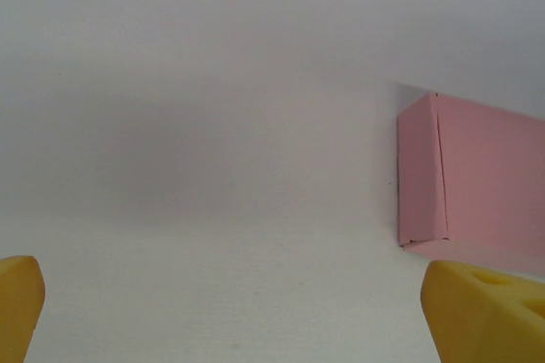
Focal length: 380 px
Please report the distance between the lens and the paper box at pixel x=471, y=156.
A) 243 millimetres
B) 54 millimetres
C) 115 millimetres
D) 514 millimetres
A) 243 millimetres
What is the lateral distance, with direction, from the gripper tips to the paper box?
A) right 150 millimetres
B) left 150 millimetres
A) right 150 millimetres
